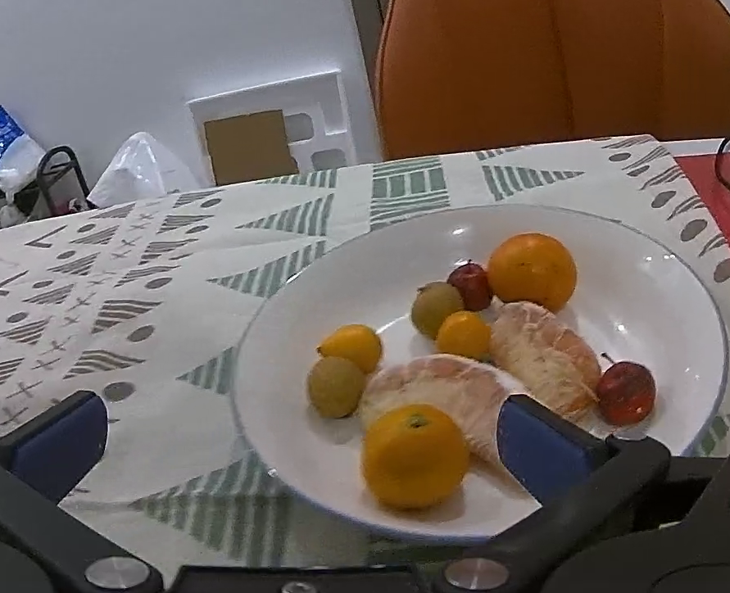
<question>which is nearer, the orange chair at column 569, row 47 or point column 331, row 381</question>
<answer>point column 331, row 381</answer>
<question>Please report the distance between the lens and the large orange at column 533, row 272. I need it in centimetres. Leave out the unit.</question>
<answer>27.9</answer>
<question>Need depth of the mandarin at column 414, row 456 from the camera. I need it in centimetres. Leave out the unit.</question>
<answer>20.6</answer>
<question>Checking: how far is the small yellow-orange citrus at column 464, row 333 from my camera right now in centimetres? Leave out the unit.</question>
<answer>27.0</answer>
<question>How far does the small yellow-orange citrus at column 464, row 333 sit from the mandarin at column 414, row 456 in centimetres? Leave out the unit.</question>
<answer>7.9</answer>
